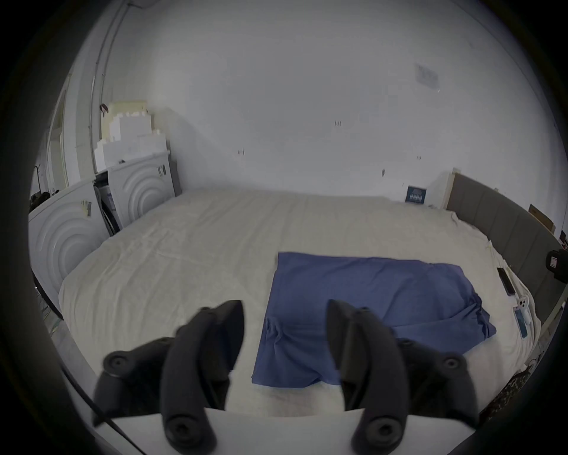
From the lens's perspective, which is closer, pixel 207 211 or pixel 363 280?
pixel 363 280

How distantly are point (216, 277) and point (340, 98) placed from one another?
1.133m

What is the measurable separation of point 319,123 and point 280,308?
1.024m

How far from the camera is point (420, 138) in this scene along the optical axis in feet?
2.576

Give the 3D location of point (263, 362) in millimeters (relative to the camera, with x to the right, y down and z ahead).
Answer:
(-38, 236, 233)

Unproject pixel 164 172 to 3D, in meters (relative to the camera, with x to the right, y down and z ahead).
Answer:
(-0.909, -0.422, 1.021)

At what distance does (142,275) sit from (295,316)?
1.528 ft

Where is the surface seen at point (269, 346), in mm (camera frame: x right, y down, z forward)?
(-27, 220, 260)

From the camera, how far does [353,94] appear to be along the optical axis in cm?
76.1

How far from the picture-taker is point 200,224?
25.94 inches

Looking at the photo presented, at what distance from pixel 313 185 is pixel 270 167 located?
313 millimetres

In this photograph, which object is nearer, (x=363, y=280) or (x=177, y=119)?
(x=363, y=280)

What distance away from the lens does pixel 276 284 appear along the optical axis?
39.3cm

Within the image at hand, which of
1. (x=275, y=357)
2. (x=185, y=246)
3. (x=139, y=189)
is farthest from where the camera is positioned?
(x=139, y=189)

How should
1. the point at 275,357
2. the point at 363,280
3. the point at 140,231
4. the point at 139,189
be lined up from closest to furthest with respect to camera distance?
the point at 275,357 < the point at 363,280 < the point at 140,231 < the point at 139,189

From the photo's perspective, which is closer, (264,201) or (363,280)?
(363,280)

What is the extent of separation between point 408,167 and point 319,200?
0.714m

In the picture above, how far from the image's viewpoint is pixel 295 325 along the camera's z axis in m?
0.300

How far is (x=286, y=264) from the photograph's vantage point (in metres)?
0.444

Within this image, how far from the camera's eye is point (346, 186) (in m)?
1.056

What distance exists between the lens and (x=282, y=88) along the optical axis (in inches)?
32.12

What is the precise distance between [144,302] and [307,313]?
410 millimetres

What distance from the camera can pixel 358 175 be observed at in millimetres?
1009
